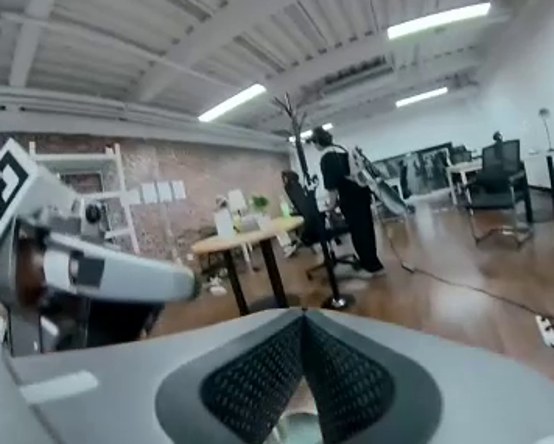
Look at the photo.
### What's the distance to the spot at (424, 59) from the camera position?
That's 3.465 m.

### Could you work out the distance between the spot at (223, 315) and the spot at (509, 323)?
The distance is about 2.299 m.

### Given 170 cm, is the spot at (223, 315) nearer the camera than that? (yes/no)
No

